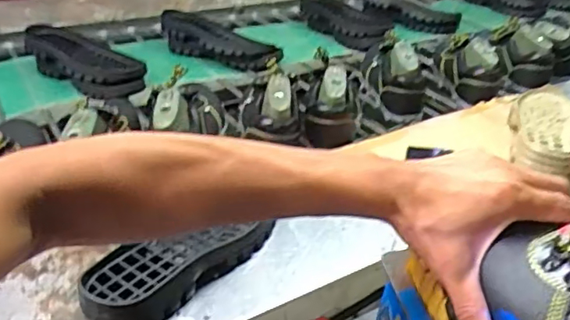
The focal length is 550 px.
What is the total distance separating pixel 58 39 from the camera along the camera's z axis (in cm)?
115.1

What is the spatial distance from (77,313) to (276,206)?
0.960 ft

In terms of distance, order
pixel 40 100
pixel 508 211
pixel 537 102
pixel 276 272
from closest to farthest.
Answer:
pixel 508 211 < pixel 276 272 < pixel 537 102 < pixel 40 100

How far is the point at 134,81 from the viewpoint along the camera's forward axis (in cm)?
111.1

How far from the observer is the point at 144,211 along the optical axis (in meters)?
0.376

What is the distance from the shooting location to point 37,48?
1.156 meters

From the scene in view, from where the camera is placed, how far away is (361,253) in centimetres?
66.1

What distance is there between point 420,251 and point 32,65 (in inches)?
44.10

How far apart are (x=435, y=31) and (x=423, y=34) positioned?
3.6cm

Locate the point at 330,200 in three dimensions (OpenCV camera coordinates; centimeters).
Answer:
(3.3, 2.9, 39.4)

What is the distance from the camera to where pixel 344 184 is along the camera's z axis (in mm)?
383

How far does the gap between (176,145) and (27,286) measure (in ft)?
1.125

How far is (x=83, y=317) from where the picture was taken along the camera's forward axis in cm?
56.8

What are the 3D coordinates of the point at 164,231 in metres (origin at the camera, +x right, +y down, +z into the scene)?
(-0.085, 0.051, 0.397)

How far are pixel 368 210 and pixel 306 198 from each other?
4.6 cm

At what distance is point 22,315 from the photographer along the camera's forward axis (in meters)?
0.569

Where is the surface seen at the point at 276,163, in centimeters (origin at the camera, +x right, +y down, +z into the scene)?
(-0.6, 0.2, 38.7)

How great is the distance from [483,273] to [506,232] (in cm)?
3.4

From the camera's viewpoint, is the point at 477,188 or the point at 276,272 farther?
the point at 276,272

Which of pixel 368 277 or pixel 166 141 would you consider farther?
pixel 368 277

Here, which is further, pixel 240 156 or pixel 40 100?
pixel 40 100

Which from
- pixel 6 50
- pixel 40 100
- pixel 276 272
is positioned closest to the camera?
pixel 276 272

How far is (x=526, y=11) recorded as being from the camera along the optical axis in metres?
1.800
